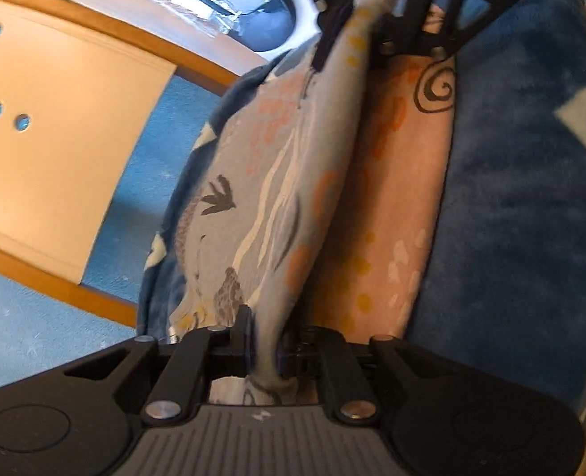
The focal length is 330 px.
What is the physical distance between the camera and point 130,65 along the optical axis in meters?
0.366

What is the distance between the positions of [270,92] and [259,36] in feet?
4.050

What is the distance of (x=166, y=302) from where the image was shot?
325 mm

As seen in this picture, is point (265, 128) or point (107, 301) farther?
point (107, 301)

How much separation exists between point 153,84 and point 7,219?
260 mm

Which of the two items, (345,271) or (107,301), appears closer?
(345,271)

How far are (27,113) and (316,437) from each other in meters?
0.464

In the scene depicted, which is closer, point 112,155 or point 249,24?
point 112,155

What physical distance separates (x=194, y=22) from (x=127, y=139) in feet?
0.834

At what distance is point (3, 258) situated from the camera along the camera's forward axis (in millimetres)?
291

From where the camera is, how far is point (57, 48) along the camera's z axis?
31.3cm

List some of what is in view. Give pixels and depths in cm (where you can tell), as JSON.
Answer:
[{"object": "garment", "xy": [294, 198]}, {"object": "chair", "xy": [43, 149], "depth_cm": 31.8}, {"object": "blanket", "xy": [512, 239], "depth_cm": 10.2}]

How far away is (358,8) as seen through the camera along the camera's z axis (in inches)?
6.18

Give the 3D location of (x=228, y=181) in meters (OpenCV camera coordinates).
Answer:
(-0.047, -0.041, 0.237)

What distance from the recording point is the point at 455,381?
67 mm

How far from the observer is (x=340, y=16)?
0.163 metres

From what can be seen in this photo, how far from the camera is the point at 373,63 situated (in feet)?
0.562

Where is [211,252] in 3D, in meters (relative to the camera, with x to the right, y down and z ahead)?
(-0.053, 0.009, 0.214)
